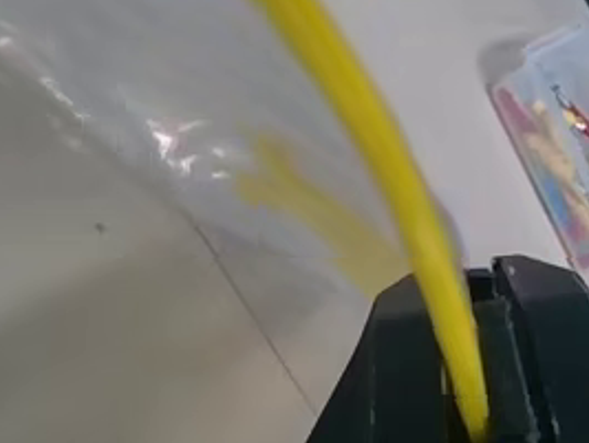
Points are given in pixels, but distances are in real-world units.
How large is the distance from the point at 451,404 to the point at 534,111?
28.8cm

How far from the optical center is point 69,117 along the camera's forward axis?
17.1 cm

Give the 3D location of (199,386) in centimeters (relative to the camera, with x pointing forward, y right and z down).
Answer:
(17.4, -1.8, 3.3)

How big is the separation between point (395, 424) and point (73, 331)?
0.105 m

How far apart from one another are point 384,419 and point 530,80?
0.969 feet

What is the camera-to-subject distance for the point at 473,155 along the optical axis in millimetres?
309

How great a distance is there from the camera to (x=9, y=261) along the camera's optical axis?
15.6cm

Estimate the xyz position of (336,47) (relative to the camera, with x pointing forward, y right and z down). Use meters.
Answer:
(0.062, 0.003, -0.013)

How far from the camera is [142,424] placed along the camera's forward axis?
0.529 ft

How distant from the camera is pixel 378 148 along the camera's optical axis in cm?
6.4

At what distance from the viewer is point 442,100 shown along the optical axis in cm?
30.8

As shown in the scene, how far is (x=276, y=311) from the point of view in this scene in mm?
197

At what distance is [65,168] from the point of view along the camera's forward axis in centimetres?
17.2

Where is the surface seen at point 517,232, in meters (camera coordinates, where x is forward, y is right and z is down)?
(0.309, 0.082, 0.004)

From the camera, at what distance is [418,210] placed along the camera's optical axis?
0.066m
